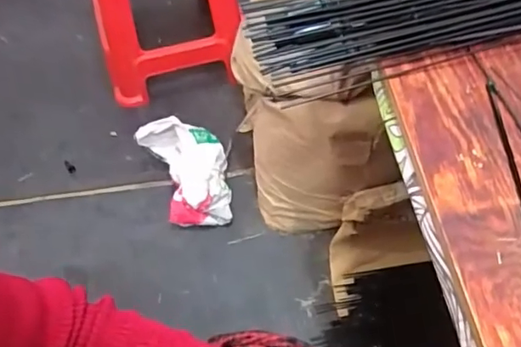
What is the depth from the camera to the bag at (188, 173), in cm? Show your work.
Opposite edges: (169, 116), (214, 226)
Physical span parallel to the image plane ≈ 28.9 cm
Span in pixels = √((214 − 169)² + (226 − 116)²) = 119 px
Focal length ≈ 540 px
Depth = focal length × physical span / span in pixels = 540 × 28.9 / 119 = 131.1 cm
